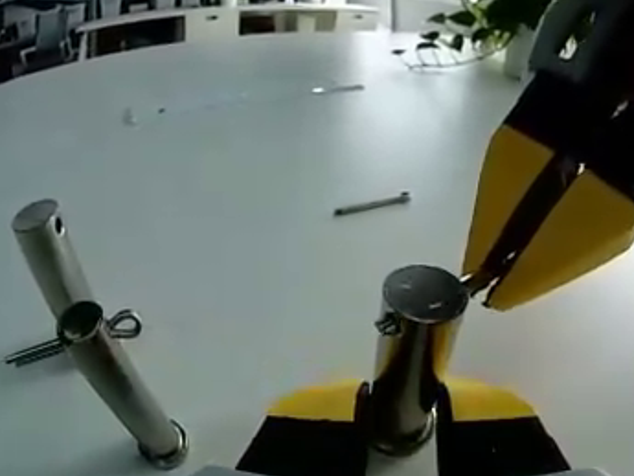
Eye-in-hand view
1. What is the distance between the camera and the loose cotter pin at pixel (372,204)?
24.1 centimetres
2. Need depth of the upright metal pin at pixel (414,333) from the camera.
8.4 centimetres
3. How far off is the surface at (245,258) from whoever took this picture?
20.0 centimetres
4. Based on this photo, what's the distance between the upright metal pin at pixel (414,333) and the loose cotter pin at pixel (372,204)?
16.3 centimetres
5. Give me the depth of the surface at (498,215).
10.1 centimetres
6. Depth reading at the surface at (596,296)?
17.0 centimetres
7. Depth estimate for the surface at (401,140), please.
33.5 centimetres
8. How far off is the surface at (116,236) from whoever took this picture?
21.1 centimetres
